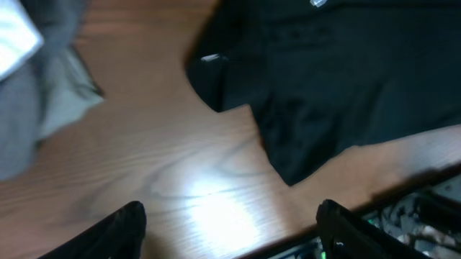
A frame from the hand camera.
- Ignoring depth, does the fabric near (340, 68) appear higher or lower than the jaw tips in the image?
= higher
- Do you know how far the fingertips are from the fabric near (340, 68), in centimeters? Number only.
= 36.0
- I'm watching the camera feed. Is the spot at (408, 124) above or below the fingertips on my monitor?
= above
